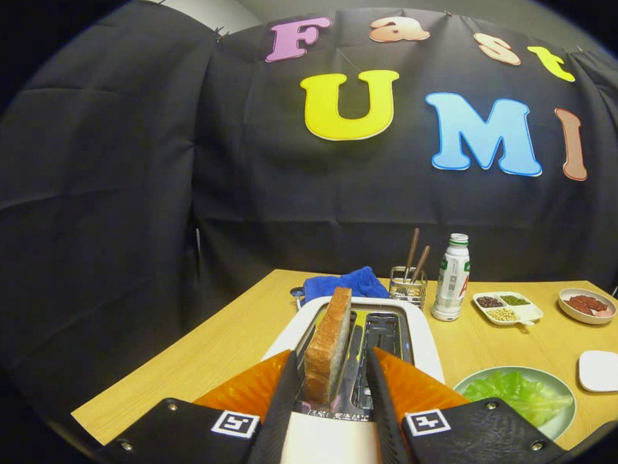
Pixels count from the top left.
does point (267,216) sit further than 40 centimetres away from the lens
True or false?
true
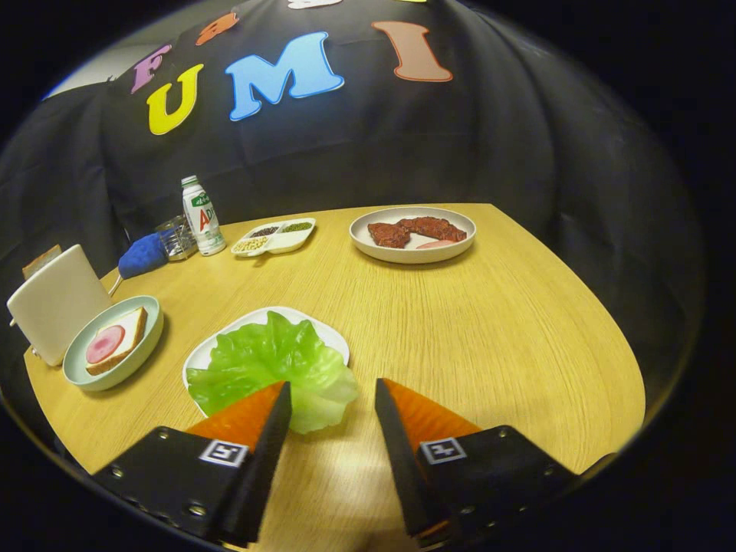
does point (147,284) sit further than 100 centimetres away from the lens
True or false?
false
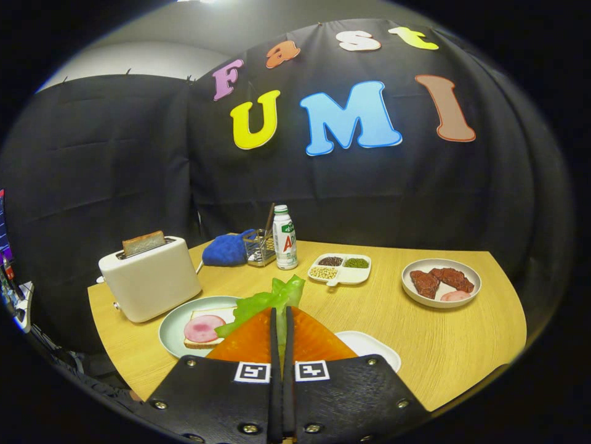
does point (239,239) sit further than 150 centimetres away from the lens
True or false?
false
